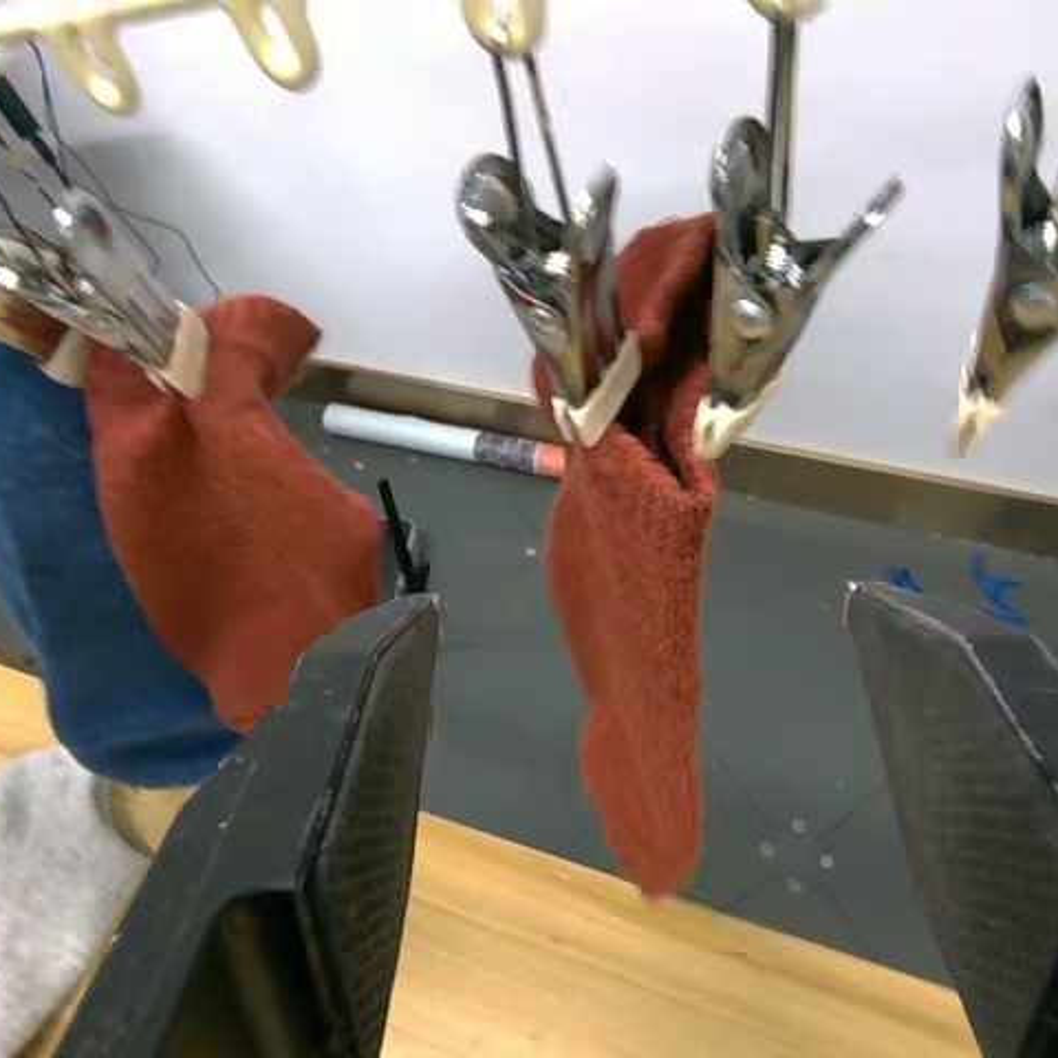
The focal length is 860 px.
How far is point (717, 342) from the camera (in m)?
0.14
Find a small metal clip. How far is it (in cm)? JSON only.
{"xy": [554, 265], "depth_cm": 13.7}
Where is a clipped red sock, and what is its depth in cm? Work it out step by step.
Position in the image: (245, 549)
Edges: (116, 552), (340, 484)
Apparent size = sqrt((340 - 116)^2 + (552 - 484)^2) = 234 px
Physical size ≈ 6.2 cm
Depth = focal length * physical size / apparent size = 860 * 6.2 / 234 = 22.8 cm
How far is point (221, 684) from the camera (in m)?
0.26
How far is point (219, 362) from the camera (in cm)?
20.9
